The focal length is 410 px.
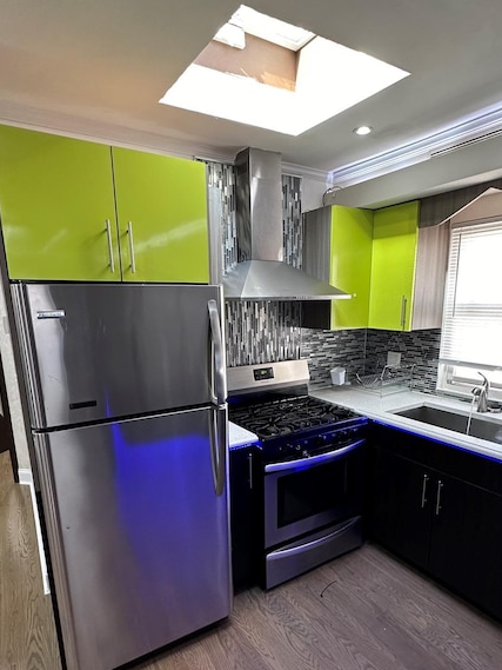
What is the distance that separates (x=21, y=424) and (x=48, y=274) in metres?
2.61

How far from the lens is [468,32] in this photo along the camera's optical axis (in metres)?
1.52

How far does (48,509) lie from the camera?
142 centimetres

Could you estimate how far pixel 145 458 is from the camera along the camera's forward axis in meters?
1.57

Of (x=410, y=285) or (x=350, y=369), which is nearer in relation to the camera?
(x=410, y=285)

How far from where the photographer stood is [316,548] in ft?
7.05

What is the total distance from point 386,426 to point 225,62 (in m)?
1.94

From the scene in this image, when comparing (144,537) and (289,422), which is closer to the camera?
(144,537)

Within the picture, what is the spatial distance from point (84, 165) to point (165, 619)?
1.88 meters

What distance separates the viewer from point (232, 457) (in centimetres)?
195

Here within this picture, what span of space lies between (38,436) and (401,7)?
180cm

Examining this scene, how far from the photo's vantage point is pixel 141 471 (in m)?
1.57

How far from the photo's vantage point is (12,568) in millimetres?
2342

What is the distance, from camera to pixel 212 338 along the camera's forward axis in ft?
5.61

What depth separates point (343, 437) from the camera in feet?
7.32

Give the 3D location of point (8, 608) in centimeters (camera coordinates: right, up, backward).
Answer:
(-129, -146, -200)

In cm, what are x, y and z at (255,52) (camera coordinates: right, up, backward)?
(3, 123, -203)

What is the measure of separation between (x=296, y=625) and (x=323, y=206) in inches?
97.5

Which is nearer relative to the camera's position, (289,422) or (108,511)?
(108,511)

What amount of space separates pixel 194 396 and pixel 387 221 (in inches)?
70.7

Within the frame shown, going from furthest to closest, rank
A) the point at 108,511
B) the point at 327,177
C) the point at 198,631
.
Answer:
the point at 327,177 → the point at 198,631 → the point at 108,511

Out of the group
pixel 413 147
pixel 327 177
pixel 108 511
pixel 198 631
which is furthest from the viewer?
pixel 327 177

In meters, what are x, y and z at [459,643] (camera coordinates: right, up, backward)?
(0.97, -1.44, -1.65)
